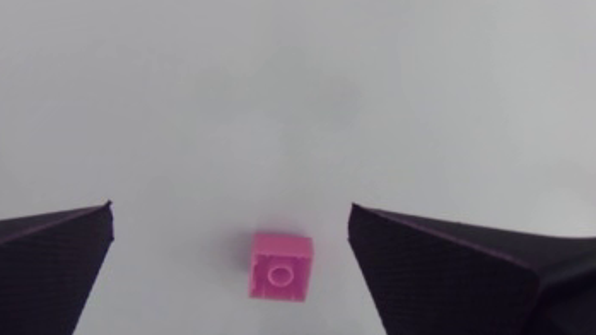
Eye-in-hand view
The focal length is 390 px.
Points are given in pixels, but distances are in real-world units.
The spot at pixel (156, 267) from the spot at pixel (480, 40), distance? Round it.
0.23 m
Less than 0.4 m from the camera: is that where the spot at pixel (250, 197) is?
yes
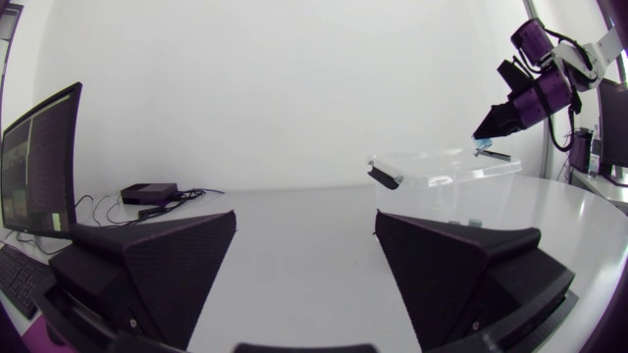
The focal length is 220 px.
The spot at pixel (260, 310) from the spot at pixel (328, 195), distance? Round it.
0.50 m
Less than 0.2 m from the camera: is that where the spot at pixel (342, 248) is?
no
